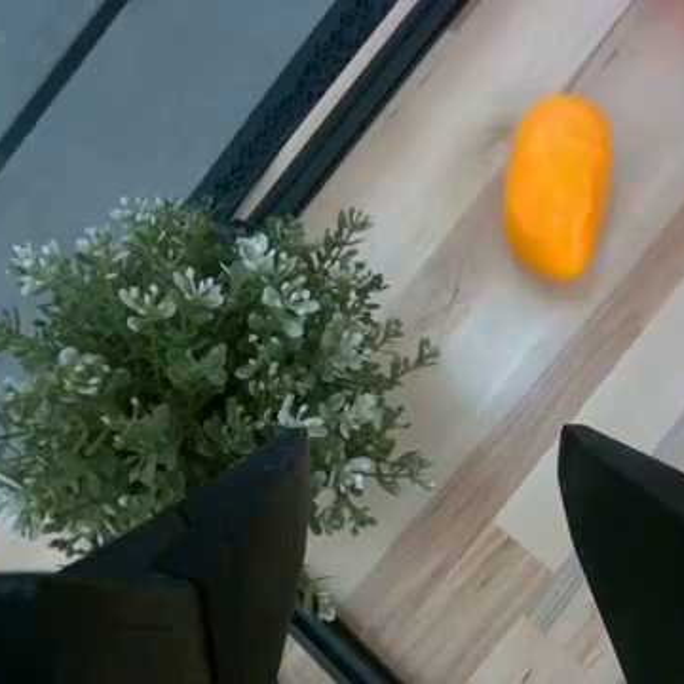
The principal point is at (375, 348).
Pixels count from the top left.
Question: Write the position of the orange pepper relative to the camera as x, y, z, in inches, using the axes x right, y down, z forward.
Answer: 3.9, -3.8, 13.3

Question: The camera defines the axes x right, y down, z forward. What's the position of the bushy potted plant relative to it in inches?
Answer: -2.4, -0.1, 8.6

